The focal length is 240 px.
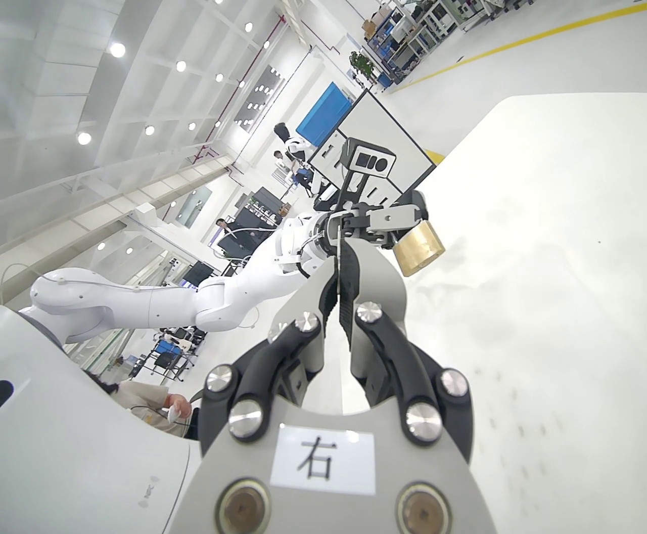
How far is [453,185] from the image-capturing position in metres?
0.49

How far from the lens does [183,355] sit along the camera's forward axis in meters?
4.42

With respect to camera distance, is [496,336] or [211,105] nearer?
[496,336]

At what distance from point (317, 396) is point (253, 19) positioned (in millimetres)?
6340

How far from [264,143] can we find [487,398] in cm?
636.3

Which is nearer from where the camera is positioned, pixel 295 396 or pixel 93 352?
pixel 295 396

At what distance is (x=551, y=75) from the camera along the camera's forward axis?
61.67 inches

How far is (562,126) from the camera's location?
0.34 m

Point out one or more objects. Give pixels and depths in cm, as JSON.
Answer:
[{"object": "padlock", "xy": [418, 248], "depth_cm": 21.8}]

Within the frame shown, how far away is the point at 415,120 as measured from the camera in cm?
337.6

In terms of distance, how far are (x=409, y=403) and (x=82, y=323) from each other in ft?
2.00

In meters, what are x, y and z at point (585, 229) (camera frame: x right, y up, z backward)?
(0.263, 0.022, -0.241)

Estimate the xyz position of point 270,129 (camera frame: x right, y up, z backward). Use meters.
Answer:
(-1.459, 2.905, -5.656)

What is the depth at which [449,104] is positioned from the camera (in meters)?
2.75

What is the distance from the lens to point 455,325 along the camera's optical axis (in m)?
0.31

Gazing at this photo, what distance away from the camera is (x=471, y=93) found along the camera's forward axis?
2459mm

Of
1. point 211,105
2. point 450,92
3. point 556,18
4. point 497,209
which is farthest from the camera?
point 211,105

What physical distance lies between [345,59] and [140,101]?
4.30m
